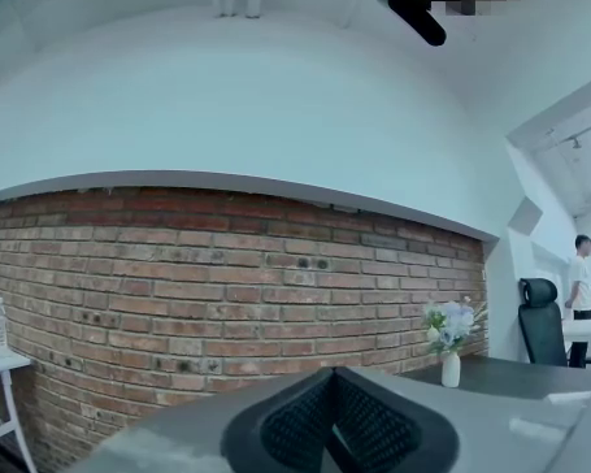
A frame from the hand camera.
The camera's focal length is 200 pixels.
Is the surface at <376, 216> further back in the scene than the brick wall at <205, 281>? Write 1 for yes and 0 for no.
1

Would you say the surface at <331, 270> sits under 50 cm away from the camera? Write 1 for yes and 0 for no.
0

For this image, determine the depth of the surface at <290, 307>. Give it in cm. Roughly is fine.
62 cm

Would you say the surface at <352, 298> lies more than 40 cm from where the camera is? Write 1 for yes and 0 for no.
1

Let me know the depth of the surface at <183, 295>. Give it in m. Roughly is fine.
0.58 m

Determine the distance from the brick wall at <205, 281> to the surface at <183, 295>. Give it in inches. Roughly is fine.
3 in

